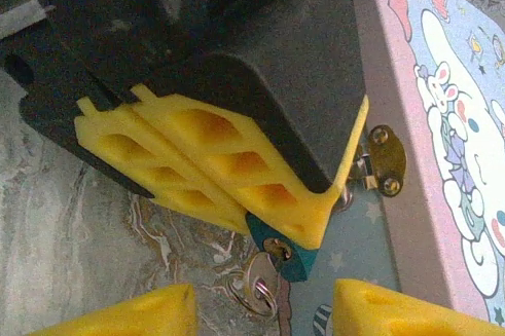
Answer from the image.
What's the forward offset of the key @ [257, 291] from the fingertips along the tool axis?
It's 4.8 centimetres.
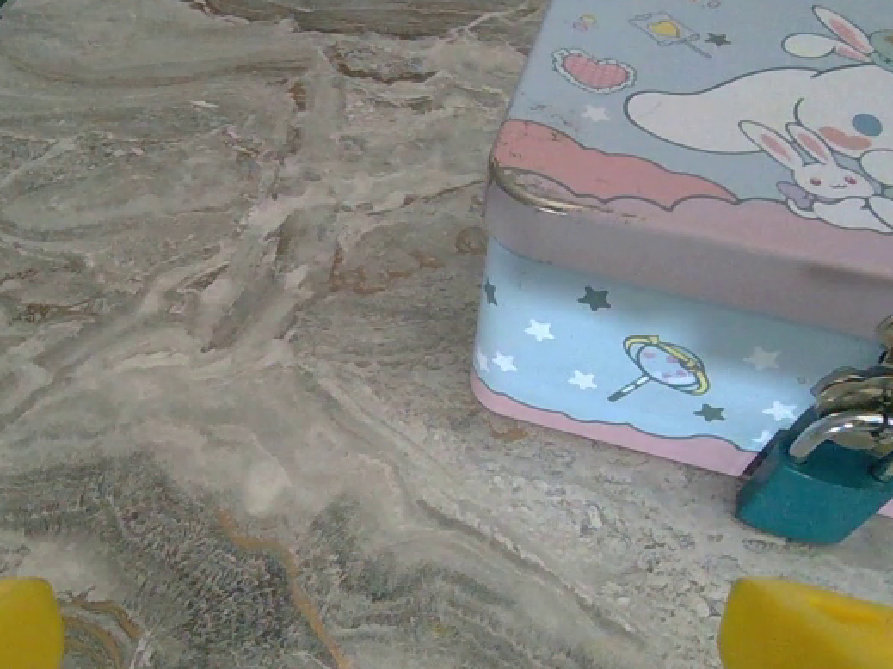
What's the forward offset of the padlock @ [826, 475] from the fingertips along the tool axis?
It's 5.2 centimetres.
